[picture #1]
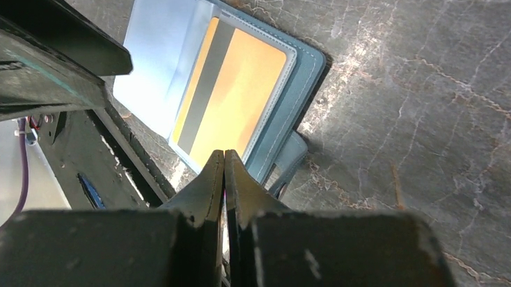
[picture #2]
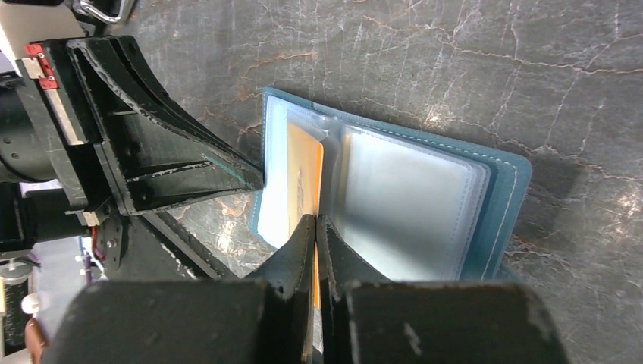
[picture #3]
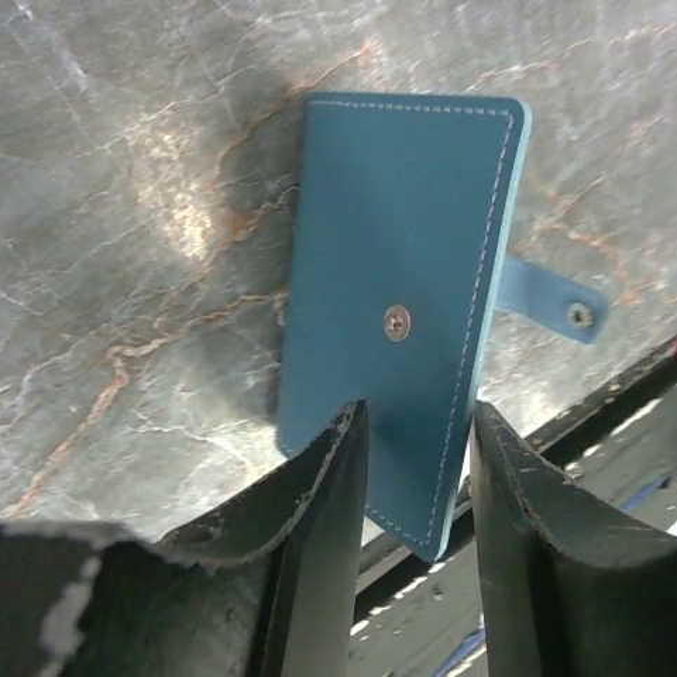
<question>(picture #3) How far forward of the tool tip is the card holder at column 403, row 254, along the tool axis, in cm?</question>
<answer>About 2.7 cm.</answer>
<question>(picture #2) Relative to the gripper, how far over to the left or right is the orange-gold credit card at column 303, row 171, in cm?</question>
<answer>0.7 cm to the left, more or less.</answer>
